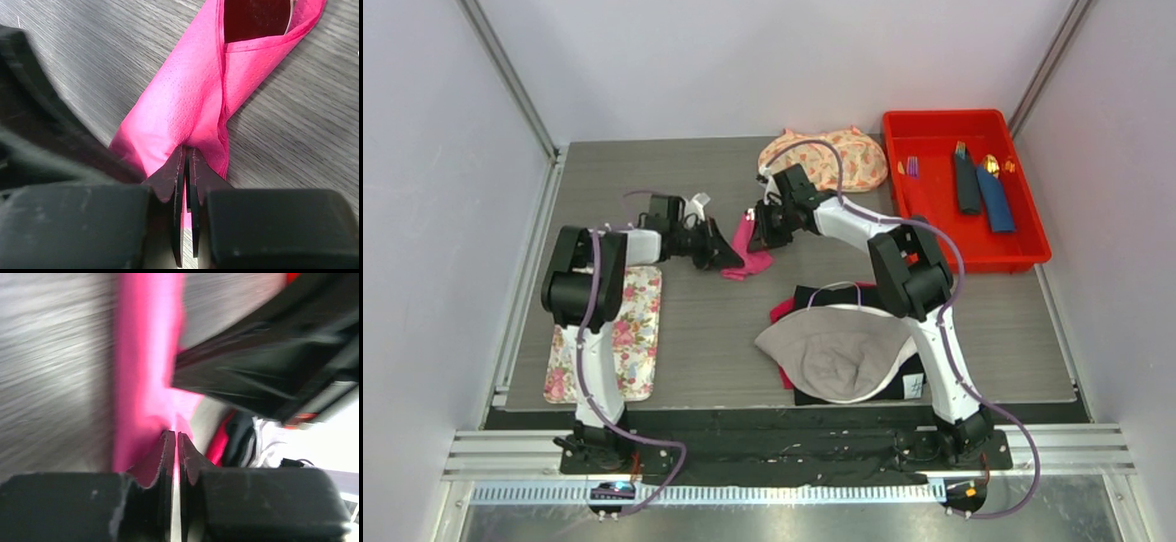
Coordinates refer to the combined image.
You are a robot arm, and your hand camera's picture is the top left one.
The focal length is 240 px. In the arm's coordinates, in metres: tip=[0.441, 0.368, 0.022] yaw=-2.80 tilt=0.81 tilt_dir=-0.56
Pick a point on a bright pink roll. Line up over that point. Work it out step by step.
Bright pink roll: at (185, 96)
Going straight down, the gripper lands at: (192, 150)
Gap right in the image ≈ 0.010 m (measured in the arm's xy plane; from this camera angle, the point appears left of the landing spot)
Gap up in the image ≈ 0.040 m
Image right, in the arm's axes = (cos(yaw), sin(yaw)) = (cos(-2.80), sin(-2.80)) = (-0.942, -0.335)
Image up, in the arm's axes = (-sin(yaw), cos(yaw)) = (0.335, -0.942)
Move = gap right × image right + gap up × image up = 0.010 × (-0.942, -0.335) + 0.040 × (0.335, -0.942) = (0.004, -0.041) m
New position = tip + move = (0.441, 0.368) + (0.004, -0.041) = (0.445, 0.327) m
Length of the move = √(0.004² + (-0.041)²) = 0.041 m
Lined up already (within 0.02 m)? 0.041 ≥ 0.02, so no
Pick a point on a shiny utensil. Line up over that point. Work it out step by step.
Shiny utensil: at (257, 6)
Going straight down, the gripper lands at: (192, 150)
Gap right in the image ≈ 0.040 m
Gap up in the image ≈ 0.081 m
Image right, in the arm's axes = (cos(yaw), sin(yaw)) = (cos(-2.80), sin(-2.80)) = (-0.942, -0.335)
Image up, in the arm's axes = (-sin(yaw), cos(yaw)) = (0.335, -0.942)
Move = gap right × image right + gap up × image up = 0.040 × (-0.942, -0.335) + 0.081 × (0.335, -0.942) = (-0.011, -0.090) m
New position = tip + move = (0.441, 0.368) + (-0.011, -0.090) = (0.430, 0.278) m
Length of the move = √((-0.011)² + (-0.090)²) = 0.091 m
Lined up already (within 0.02 m)? 0.091 ≥ 0.02, so no
